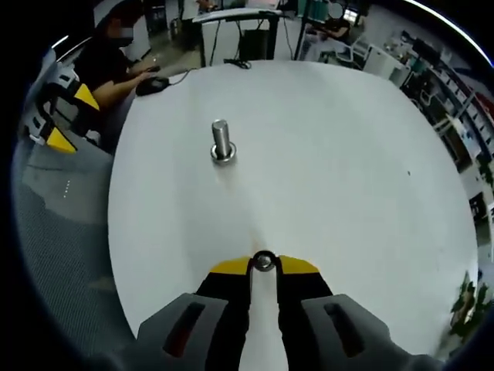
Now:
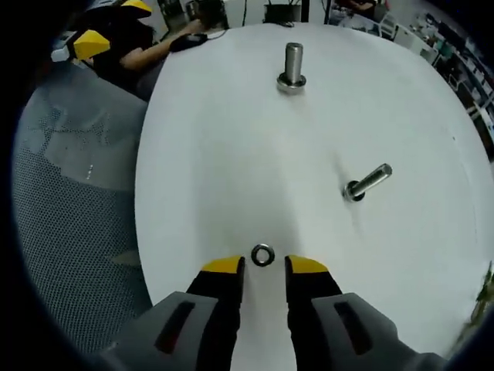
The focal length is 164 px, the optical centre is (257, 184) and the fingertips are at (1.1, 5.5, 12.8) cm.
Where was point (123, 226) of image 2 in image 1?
[97, 256]
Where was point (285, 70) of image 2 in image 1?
[216, 145]
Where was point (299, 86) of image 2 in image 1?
[229, 158]
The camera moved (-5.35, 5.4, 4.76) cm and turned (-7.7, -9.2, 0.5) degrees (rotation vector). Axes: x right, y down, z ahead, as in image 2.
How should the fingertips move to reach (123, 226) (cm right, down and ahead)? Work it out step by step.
Match in image 1: (97, 256)
Lens distortion: too large to triangulate
Estimated depth: about 14.8 cm
Right of the camera: about -16.8 cm
Down from the camera: about 5.3 cm
From the fingertips = (right, down, depth) - fingertips = (-16.8, 5.3, 14.8) - (1.1, 5.5, 12.8) = (-17.9, -0.2, 2.0) cm
Would closing now pinch that exact spot? no
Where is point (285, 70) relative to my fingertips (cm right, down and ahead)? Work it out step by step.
Match in image 1: (216, 145)
Lens distortion: too large to triangulate
Estimated depth: about 15.6 cm
Right of the camera: about 3.2 cm
Down from the camera: about -13.3 cm
From the fingertips = (right, down, depth) - fingertips = (3.2, -13.3, 15.6) - (1.1, 5.5, 12.8) = (2.1, -18.8, 2.8) cm
Would closing now pinch that exact spot? no
